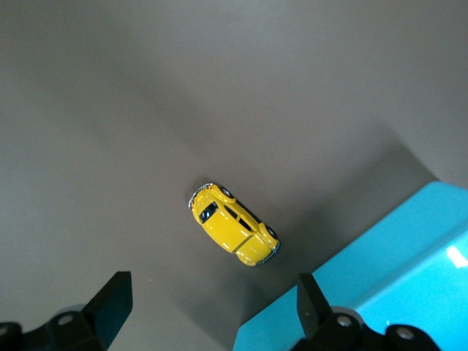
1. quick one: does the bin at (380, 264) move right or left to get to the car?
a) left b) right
a
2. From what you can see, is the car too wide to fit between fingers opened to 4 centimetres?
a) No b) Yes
b
